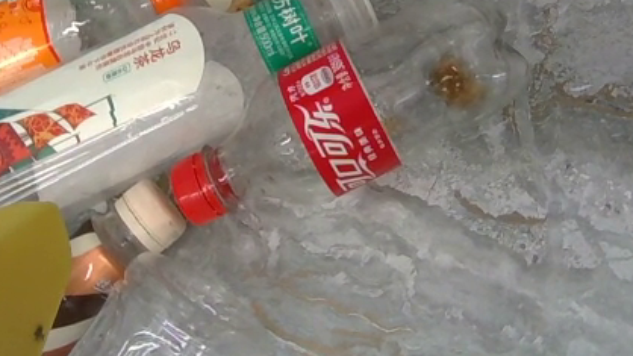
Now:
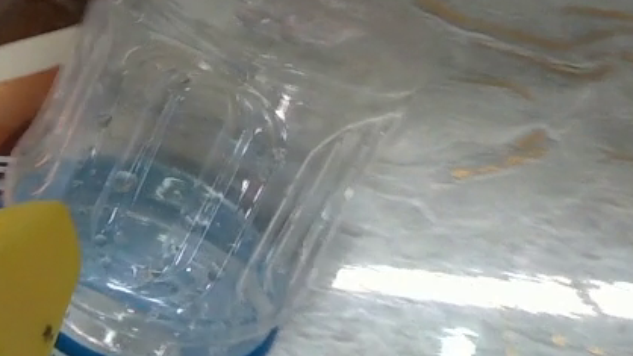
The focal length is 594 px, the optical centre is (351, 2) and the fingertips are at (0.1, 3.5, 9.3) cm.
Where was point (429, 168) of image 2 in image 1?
out of view
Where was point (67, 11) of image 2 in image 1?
[76, 312]
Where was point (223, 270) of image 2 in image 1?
out of view
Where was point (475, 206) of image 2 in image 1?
out of view
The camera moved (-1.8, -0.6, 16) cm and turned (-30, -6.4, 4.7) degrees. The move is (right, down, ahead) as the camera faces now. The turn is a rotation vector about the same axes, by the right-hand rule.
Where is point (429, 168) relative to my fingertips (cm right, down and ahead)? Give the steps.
Match in image 1: out of view, so can't triangulate
Depth by eye ≈ 13.9 cm
Right of the camera = (x - centre x) × depth / focal length = (429 - 351) × 13.9 / 594 = 1.8 cm
Down from the camera = (y - centre y) × depth / focal length = (168 - 2) × 13.9 / 594 = 3.9 cm
Offset = (right, down, depth) - fingertips = (1.8, 3.9, 13.9) - (0.1, 3.5, 9.3) = (1.7, 0.4, 4.6) cm
Is that point where the fingertips would close? no
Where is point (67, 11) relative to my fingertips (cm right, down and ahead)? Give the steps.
Match in image 1: (76, 312)
Lens distortion: small
Corrected for the turn = (76, 312) rotated by (30, 6.4, -4.7) degrees = (191, -13)
Shift in x = 191 - 67 = 124 px
Pixels from centre = 191 - 351 = -160 px
Depth = (focal length × move right - pixels from centre × move ahead) / shift = (594 × (-1.8) - (-160) × 16) / 124 = (-1069.2 - (-2560)) / 124 = 1490.8 / 124 = 12.0 cm
Right of the camera = (x - centre x) × depth / focal length = (67 - 351) × 12.0 / 594 = -5.7 cm
Down from the camera = (y - centre y) × depth / focal length = (11 - 2) × 12.0 / 594 = 0.2 cm
Offset = (right, down, depth) - fingertips = (-5.7, 0.2, 12.0) - (0.1, 3.5, 9.3) = (-5.8, -3.3, 2.7) cm
Is that point where the fingertips would close? no
